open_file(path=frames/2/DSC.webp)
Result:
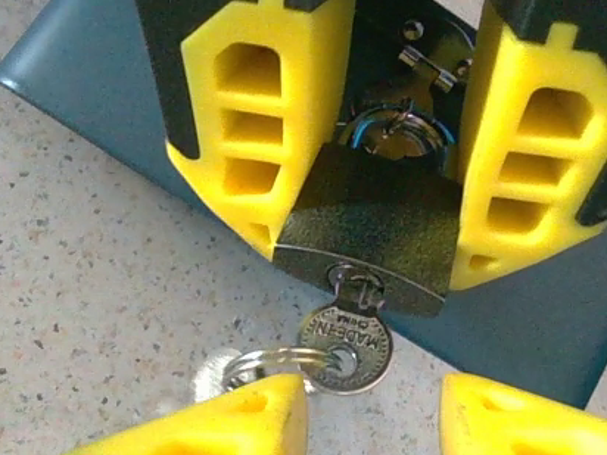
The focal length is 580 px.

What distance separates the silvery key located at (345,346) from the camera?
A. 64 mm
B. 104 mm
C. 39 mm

B.

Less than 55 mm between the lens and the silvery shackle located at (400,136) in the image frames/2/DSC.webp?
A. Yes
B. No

B.

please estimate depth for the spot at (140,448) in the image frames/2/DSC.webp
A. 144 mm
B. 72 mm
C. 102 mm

B.

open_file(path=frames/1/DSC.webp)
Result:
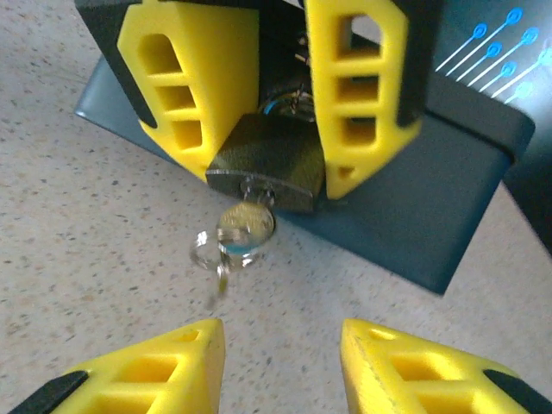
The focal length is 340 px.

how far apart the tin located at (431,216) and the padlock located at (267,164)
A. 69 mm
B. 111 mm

A.

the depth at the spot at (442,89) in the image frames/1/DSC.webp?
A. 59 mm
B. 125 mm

B.

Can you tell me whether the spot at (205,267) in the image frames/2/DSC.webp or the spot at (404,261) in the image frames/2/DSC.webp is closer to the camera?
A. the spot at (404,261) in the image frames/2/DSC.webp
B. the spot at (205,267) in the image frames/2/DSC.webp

A.

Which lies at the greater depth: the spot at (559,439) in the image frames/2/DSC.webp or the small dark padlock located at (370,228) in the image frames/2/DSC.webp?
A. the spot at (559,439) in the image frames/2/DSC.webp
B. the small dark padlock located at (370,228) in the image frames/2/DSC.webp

B.

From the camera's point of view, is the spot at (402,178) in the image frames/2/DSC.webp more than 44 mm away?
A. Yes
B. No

A.

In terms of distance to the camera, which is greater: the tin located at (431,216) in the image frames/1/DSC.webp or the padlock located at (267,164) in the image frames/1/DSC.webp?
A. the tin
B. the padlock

A.

